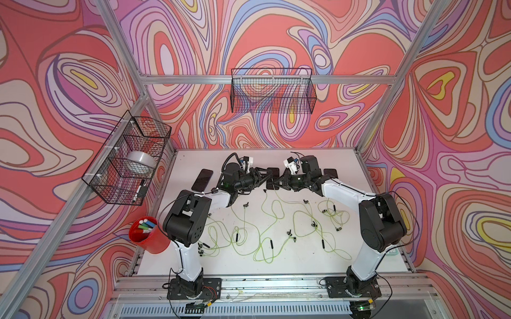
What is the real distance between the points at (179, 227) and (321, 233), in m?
0.641
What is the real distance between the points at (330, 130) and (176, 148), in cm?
96.8
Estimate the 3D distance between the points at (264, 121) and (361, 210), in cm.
76.1
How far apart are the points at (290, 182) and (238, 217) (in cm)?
31.5
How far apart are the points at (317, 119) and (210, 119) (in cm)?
60.4
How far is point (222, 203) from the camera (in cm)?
71.8
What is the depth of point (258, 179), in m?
0.814
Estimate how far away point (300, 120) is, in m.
1.115
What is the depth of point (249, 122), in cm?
112.6
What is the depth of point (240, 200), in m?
1.007
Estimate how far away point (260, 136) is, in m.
1.205
